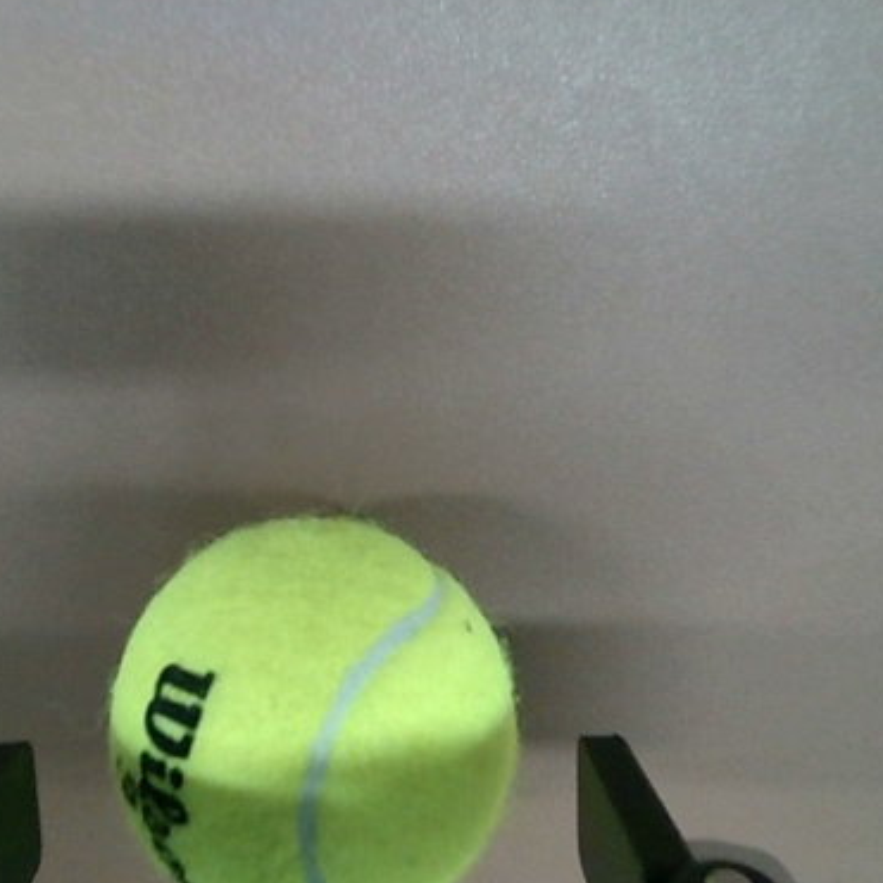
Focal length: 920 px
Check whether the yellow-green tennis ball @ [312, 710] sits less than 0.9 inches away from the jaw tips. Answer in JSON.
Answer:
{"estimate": false}
